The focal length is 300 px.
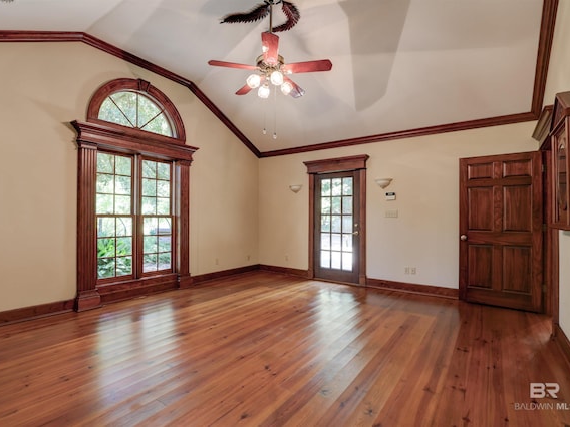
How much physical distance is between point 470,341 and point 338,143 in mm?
3780

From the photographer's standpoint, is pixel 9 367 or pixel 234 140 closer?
pixel 9 367

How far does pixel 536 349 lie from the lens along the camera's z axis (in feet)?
9.40

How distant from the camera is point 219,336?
3.05 meters

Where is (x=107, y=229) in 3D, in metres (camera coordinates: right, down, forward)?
(-2.54, 0.22, 4.21)

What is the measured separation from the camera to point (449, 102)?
14.1 ft

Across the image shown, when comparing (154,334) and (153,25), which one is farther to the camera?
(153,25)

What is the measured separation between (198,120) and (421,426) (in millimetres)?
5228

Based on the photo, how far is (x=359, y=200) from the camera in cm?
541

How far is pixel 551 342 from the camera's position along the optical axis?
3.02 m

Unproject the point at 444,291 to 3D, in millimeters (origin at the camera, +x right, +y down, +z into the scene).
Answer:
(2408, 1182, 4638)

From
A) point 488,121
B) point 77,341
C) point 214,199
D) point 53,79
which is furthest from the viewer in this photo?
point 214,199

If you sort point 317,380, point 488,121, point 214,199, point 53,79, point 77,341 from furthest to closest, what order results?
point 214,199, point 488,121, point 53,79, point 77,341, point 317,380

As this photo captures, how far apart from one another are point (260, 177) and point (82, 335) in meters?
4.54

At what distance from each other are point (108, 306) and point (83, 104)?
270 cm

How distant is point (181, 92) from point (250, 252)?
3410mm

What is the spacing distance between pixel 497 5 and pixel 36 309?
598cm

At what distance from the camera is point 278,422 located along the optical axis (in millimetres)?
1780

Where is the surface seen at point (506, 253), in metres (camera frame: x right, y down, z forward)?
(3.00, 0.54, 4.17)

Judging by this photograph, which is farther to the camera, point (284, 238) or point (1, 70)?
point (284, 238)

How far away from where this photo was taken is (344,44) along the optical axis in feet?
12.4

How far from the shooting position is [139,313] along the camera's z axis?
372 cm

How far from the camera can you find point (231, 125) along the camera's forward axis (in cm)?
601
